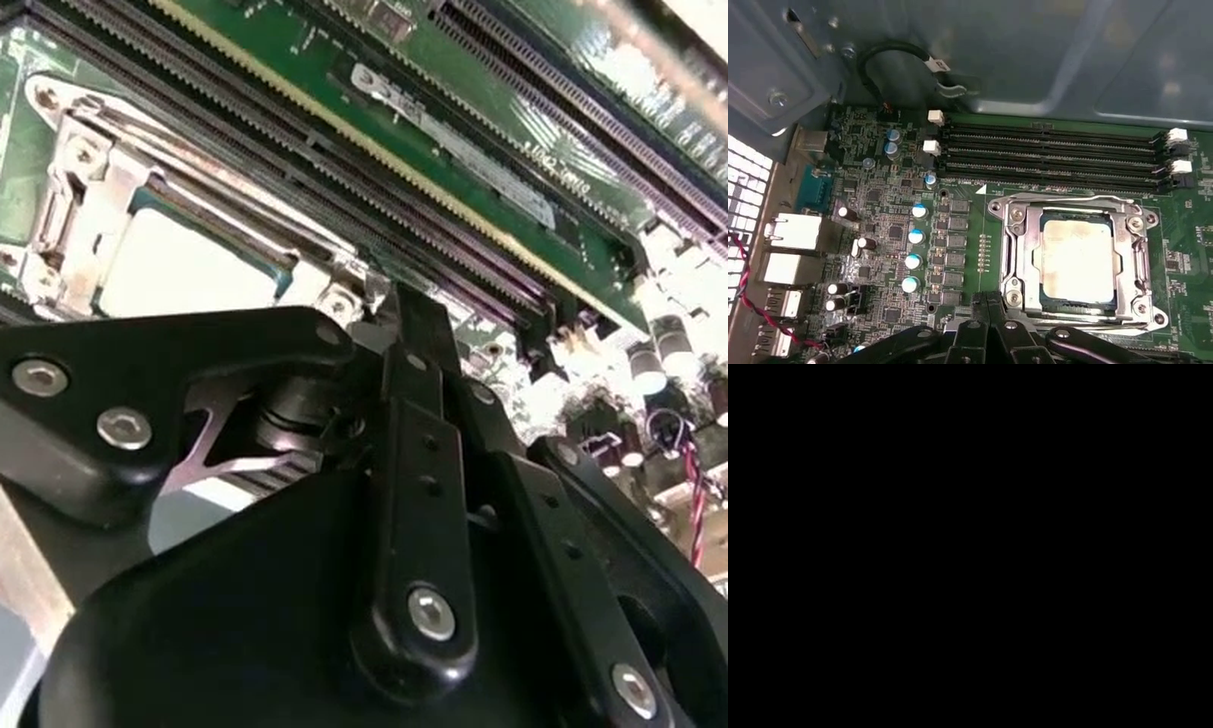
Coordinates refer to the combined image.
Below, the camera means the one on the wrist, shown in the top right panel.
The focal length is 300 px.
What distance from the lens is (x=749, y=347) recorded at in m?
0.142

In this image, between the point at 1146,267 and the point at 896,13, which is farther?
the point at 1146,267

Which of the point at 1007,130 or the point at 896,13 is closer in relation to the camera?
the point at 896,13

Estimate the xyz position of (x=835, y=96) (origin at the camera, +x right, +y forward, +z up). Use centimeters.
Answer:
(-6.9, 15.5, 4.6)

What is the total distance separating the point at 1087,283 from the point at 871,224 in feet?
0.416

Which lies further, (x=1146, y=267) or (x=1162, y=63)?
(x=1146, y=267)

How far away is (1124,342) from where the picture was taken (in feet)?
0.528

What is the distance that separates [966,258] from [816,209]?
3.69 inches

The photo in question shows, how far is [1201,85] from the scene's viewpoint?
15.9 cm

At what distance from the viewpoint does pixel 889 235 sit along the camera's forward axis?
177 mm

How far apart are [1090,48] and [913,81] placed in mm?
96

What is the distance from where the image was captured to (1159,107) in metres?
0.180

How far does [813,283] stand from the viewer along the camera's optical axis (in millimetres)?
165

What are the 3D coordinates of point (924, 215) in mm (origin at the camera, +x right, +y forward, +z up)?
(-26, 173, -18)

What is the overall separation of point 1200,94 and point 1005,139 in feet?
0.365

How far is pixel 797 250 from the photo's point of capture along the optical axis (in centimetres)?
15.1

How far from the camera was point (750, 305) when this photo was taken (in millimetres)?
124
